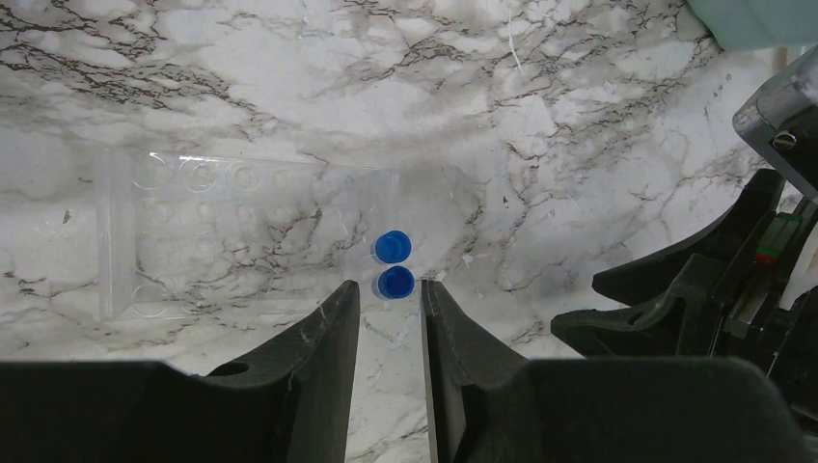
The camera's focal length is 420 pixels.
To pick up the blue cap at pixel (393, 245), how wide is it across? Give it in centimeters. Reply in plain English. For the blue cap at pixel (393, 245), the width is 1.5 centimeters.
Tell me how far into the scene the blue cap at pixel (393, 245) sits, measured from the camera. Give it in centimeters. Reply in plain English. Along the camera's viewing axis, the blue cap at pixel (393, 245) is 16.7 centimeters out.
